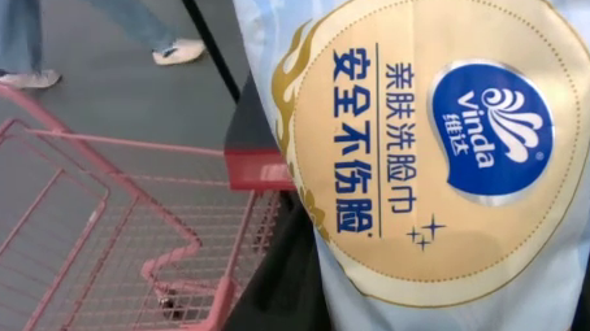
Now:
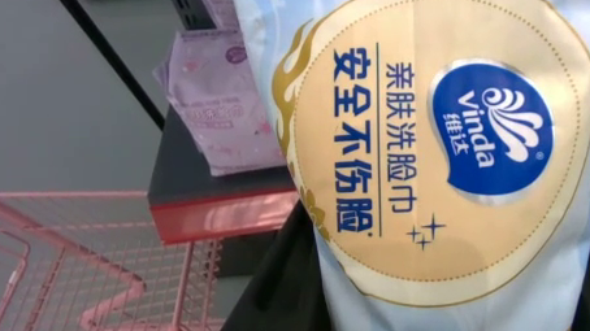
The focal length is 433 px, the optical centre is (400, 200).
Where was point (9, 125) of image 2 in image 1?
[106, 82]
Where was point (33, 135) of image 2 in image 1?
[124, 93]
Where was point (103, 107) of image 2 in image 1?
[187, 74]
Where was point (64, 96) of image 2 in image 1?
[155, 61]
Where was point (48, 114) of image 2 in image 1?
[139, 76]
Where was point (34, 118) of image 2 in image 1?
[127, 78]
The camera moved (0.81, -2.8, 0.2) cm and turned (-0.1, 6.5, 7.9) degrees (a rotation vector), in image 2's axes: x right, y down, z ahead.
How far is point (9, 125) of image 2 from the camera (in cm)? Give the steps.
Match in image 1: (106, 82)
Lens distortion: small
Without the rotation = (106, 82) rotated by (0.1, -6.5, -7.9) degrees = (12, 119)
Disparity in y = 119 - 125 = -6 px, too small to triangulate
Estimated depth ≈ 178.1 cm
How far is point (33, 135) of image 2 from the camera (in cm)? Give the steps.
Match in image 1: (124, 93)
Lens distortion: small
Without the rotation = (124, 93) rotated by (0.1, -6.5, -7.9) degrees = (35, 129)
Disparity in y = 129 - 135 = -6 px, too small to triangulate
Estimated depth ≈ 174.3 cm
